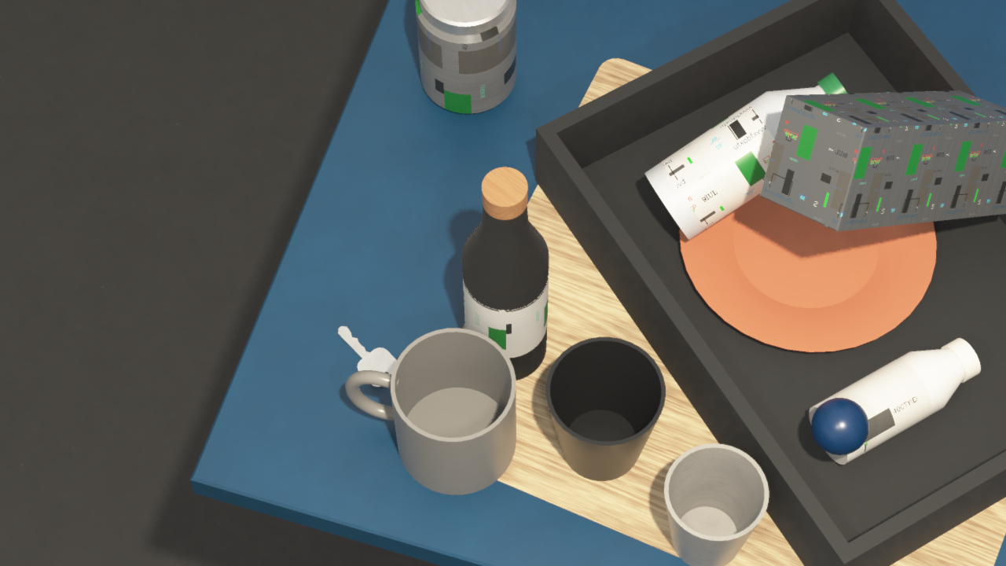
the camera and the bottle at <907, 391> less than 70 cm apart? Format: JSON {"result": false}
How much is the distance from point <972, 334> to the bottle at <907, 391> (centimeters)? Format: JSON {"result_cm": 10}
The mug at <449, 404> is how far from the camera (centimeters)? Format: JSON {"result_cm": 149}
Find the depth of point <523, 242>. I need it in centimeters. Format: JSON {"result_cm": 136}
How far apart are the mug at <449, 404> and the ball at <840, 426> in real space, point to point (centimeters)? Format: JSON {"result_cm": 29}
